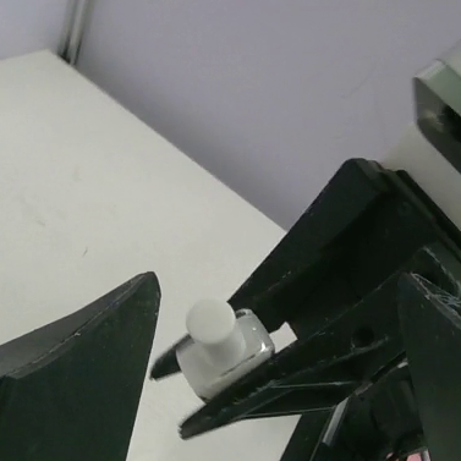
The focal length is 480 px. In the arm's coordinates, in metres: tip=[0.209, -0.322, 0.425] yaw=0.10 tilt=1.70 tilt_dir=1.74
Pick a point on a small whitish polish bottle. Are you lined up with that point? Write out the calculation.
Small whitish polish bottle: pixel (229, 342)
Where the gripper would land, going straight down: (238, 335)
Error right in the picture ≈ -0.004 m
Error up in the picture ≈ -0.007 m
Picture right, in the arm's axes = (cos(yaw), sin(yaw)) = (cos(0.10), sin(0.10)) = (0.995, 0.100)
Picture up, in the arm's axes = (-sin(yaw), cos(yaw)) = (-0.100, 0.995)
Move = error right × picture right + error up × picture up = -0.004 × (0.995, 0.100) + (-0.007) × (-0.100, 0.995) = (-0.003, -0.007) m
Target = tip + move = (0.209, -0.322) + (-0.003, -0.007) = (0.206, -0.329) m
Distance to move = √((-0.003)² + (-0.007)²) = 0.008 m
Lined up (within 0.02 m)? 0.008 < 0.02, so yes
